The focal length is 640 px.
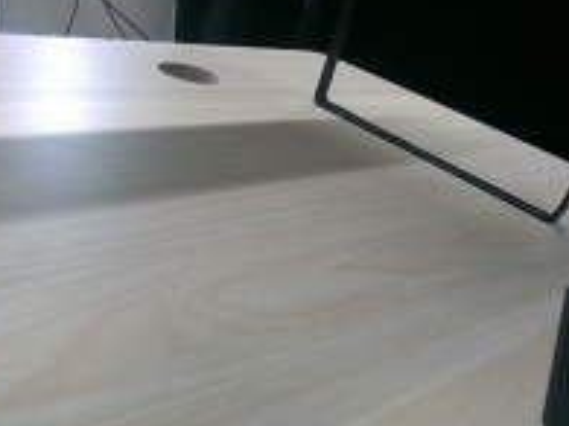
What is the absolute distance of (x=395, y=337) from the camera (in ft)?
0.824

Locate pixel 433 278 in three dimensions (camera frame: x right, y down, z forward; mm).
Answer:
(69, 31, 307)

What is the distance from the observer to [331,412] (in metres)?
0.199

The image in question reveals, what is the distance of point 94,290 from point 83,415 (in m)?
0.062

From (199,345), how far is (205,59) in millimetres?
401

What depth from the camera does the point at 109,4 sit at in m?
1.604

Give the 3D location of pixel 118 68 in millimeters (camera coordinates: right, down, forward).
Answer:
(-123, -106, 464)

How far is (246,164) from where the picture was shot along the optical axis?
1.210 feet

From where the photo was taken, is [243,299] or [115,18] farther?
[115,18]

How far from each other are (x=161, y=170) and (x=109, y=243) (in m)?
0.086

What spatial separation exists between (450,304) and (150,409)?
15.9cm

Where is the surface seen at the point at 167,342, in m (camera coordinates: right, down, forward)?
(-0.039, 0.043, 0.205)

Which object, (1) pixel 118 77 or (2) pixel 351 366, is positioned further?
(1) pixel 118 77

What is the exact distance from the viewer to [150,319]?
0.214 m

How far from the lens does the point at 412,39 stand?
1223 millimetres

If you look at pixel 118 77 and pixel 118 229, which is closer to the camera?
pixel 118 229

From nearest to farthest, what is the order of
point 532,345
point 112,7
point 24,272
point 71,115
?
point 24,272, point 532,345, point 71,115, point 112,7

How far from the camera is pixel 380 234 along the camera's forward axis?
1.105ft

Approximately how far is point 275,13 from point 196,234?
53.46 inches

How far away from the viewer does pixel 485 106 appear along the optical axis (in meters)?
1.132

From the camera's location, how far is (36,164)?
0.954 feet

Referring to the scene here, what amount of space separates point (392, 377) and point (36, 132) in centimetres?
21.9

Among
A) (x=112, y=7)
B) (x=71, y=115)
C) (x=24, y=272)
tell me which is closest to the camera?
(x=24, y=272)
